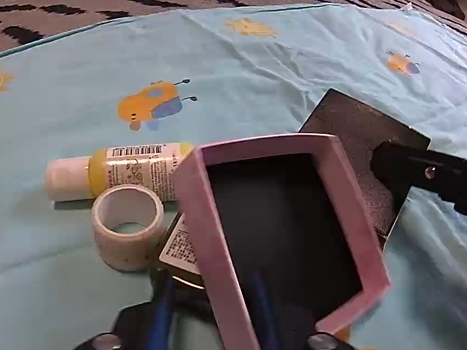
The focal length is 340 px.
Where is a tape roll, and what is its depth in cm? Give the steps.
Position in the image: (122, 203)
Edge pixels: (126, 185), (131, 270)
Span in the image = sqrt((131 - 126)^2 + (270 - 185)^2) = 85 px
Physical span: about 3.9 cm
Depth = focal length * physical span / span in the image = 340 * 3.9 / 85 = 15.6 cm
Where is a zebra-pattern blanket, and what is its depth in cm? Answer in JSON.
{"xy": [6, 7], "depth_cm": 46.5}
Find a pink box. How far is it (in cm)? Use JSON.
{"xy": [332, 164], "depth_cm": 14.7}
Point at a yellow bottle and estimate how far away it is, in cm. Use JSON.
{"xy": [70, 179], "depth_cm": 16.5}
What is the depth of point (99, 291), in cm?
14.2
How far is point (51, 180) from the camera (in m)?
0.164
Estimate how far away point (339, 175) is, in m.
0.145
